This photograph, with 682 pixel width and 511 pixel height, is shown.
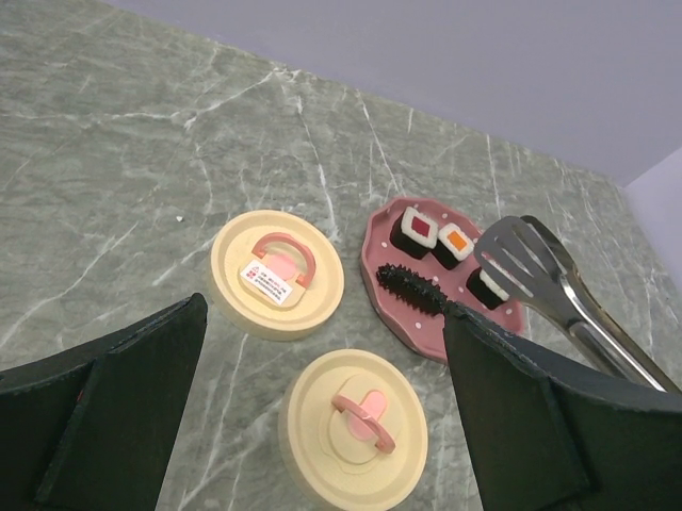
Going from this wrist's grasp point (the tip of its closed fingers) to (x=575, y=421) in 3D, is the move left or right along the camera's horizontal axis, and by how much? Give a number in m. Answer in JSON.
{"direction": "right", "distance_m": 0.043}

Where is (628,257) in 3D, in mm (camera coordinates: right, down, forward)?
(468, -2, 669)

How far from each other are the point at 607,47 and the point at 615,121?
0.16 meters

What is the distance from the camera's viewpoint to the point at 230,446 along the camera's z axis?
0.28 metres

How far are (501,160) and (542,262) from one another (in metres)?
0.42

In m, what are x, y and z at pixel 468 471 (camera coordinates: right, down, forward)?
(0.107, 0.177, 0.344)

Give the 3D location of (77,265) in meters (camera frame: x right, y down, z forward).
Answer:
(-0.187, 0.005, 0.294)

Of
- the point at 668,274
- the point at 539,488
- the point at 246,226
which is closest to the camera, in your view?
the point at 539,488

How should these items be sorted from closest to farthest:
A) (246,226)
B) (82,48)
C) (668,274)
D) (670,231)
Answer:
1. (246,226)
2. (82,48)
3. (668,274)
4. (670,231)

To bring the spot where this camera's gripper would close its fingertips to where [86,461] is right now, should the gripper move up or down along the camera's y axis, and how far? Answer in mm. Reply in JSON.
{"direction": "down", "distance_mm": 23}

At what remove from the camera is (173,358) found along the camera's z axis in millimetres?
122

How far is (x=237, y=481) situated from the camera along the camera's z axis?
0.27 m

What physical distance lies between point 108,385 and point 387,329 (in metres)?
0.31

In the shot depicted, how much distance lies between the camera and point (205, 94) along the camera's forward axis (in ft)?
1.45

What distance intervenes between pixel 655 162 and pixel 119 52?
912 mm

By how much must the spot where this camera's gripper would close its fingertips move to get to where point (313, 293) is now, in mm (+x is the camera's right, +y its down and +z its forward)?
(-16, 12, 203)

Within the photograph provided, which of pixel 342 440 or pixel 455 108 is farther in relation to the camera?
pixel 455 108

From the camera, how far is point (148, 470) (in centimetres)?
10.8

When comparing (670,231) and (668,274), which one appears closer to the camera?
(668,274)

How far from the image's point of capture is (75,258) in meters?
0.30

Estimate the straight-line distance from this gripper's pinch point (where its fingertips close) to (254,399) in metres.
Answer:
0.18

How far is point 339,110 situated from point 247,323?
33.0 cm

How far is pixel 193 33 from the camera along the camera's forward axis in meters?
0.49

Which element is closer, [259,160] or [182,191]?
[182,191]

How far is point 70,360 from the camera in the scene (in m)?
0.09

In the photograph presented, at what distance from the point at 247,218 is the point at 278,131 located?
5.89 inches

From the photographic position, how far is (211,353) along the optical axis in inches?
11.95
